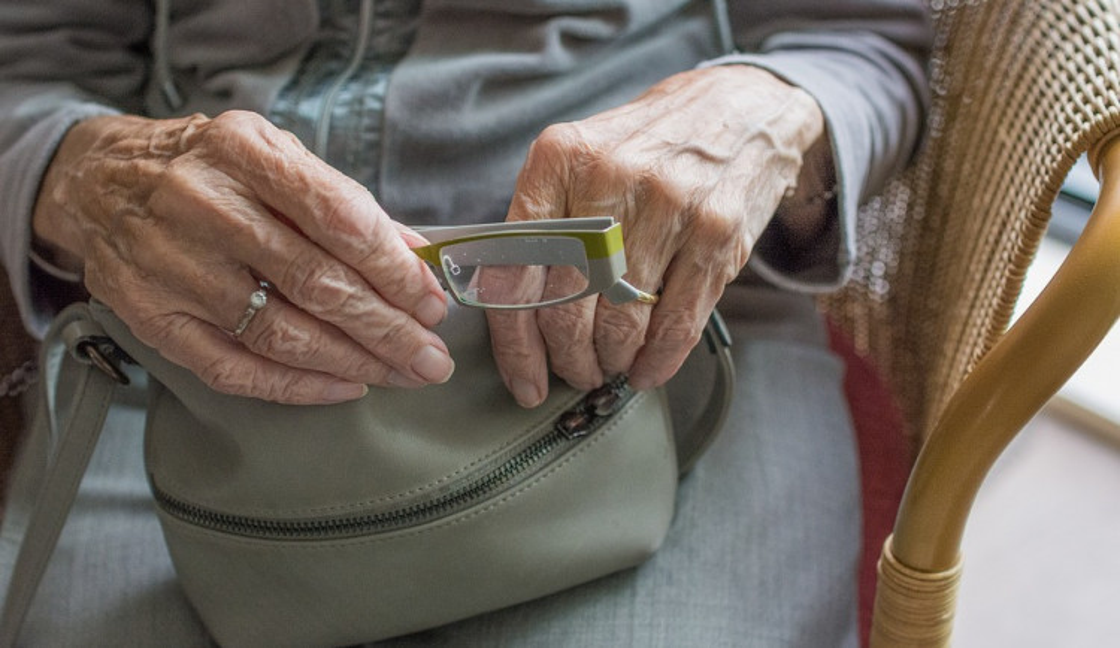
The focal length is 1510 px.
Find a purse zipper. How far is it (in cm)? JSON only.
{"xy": [436, 503], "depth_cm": 54.1}
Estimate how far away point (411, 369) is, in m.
0.52
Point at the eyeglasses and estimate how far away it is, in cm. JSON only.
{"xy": [532, 262], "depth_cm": 50.3}
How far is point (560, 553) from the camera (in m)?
0.56
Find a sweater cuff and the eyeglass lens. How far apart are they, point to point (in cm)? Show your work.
Sweater cuff: at (847, 188), depth ~ 61.7 cm
Eyeglass lens: at (515, 269), depth ~ 52.0 cm
Difference in the image plane ~ 13.8 cm
Depth difference = 61.7 - 52.0 = 9.7 cm
Straight-line distance = sqrt(difference in the image plane**2 + depth difference**2) = sqrt(13.8**2 + 9.7**2) = 16.9 cm
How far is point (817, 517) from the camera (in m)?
0.63
